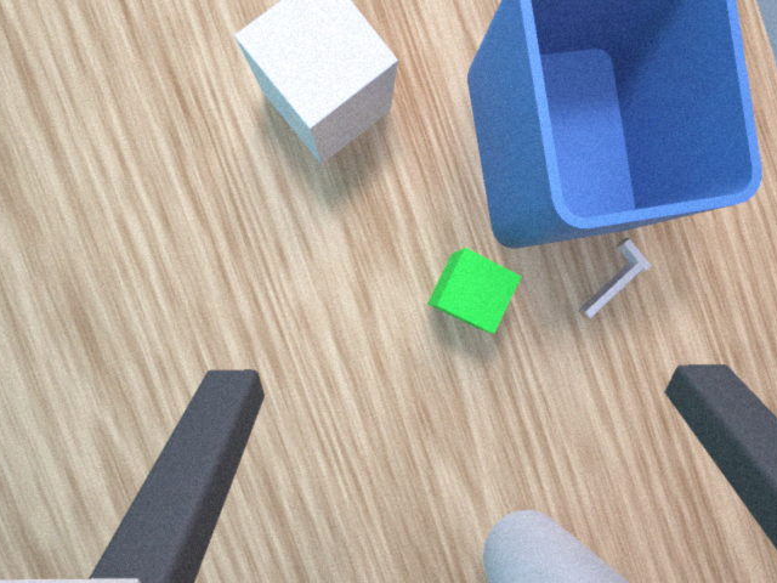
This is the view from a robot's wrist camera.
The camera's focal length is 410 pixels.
How far laterally do the gripper fingers have to travel to be aligned with the hex key? Use millimetres.

right: 121 mm

Say whether the arm needs to shift left or right to align with the cube near <321, 69>.

left

How far is the bin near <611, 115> laterally from where the fingertips are? Use millimetres.

right: 119 mm

how far left-right is the spot at pixel <708, 350> relative to the hand
Use millimetres.

right: 189 mm

Should you shift left or right to be lined up with the cube near <474, 290>?

right

If the gripper moves 69 mm in the direction it points, is it still short of the cube near <474, 290>, or not?

yes

